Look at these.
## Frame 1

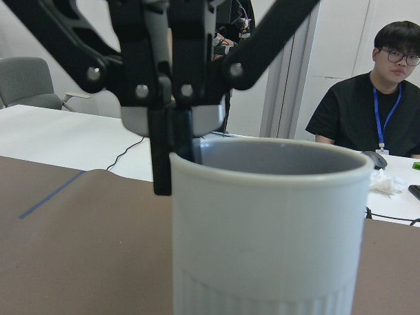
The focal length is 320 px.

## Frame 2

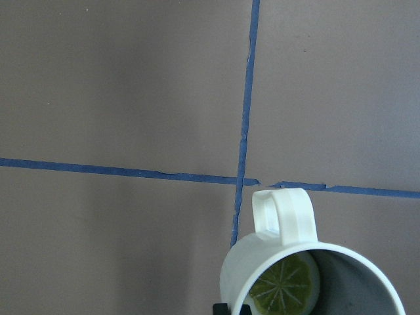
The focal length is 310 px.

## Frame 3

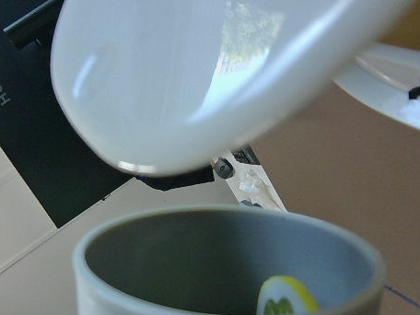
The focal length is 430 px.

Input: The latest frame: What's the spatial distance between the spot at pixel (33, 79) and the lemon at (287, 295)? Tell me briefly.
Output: Somewhere around 0.671 m.
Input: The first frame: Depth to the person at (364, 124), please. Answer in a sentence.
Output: The camera is 1.423 m from the person at (364, 124).
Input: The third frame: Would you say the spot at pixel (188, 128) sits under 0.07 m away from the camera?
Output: No
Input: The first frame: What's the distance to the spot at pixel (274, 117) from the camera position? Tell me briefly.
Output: Around 0.539 m.
